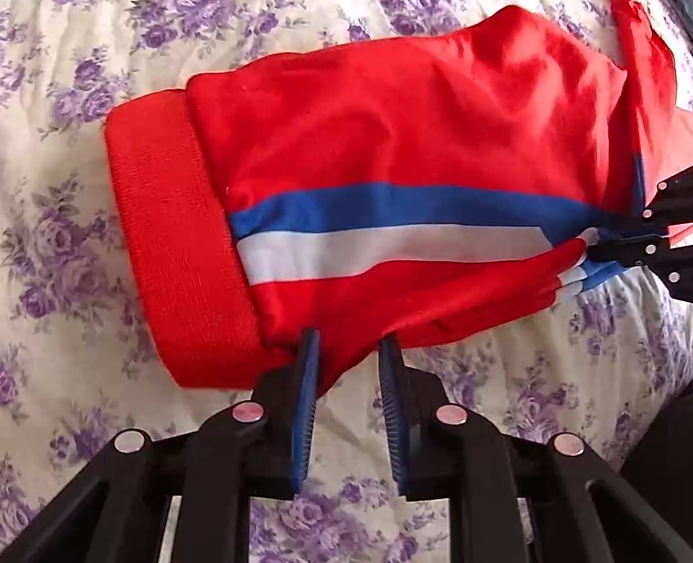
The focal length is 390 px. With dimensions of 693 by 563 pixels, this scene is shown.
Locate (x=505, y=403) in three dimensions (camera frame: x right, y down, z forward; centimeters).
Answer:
(8.6, 6.7, 18.9)

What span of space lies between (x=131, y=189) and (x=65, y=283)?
6.7cm

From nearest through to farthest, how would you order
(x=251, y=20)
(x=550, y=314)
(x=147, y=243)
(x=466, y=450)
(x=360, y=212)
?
(x=466, y=450), (x=147, y=243), (x=360, y=212), (x=251, y=20), (x=550, y=314)

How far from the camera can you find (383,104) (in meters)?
0.155

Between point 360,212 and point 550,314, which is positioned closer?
point 360,212

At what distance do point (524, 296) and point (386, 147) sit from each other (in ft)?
0.350

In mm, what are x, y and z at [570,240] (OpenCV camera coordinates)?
(136, -22, 204)

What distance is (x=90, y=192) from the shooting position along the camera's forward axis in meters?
0.149

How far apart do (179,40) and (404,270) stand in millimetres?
169

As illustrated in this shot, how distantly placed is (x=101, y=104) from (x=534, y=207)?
0.244 meters

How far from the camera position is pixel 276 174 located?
0.133 meters

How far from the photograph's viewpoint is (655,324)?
0.230 meters

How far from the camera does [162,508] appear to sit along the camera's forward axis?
0.065 meters

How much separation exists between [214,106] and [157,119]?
0.074ft

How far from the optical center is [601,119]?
0.212m

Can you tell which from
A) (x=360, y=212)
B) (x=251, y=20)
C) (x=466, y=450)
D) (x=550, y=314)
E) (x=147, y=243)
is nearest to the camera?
(x=466, y=450)

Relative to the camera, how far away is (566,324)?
0.686ft

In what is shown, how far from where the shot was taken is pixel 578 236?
0.198 m

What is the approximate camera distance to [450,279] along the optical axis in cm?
16.4

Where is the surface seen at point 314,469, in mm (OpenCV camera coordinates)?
(-14, 83, 154)

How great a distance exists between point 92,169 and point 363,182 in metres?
0.130

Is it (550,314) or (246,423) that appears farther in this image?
(550,314)

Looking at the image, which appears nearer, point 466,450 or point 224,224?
point 466,450
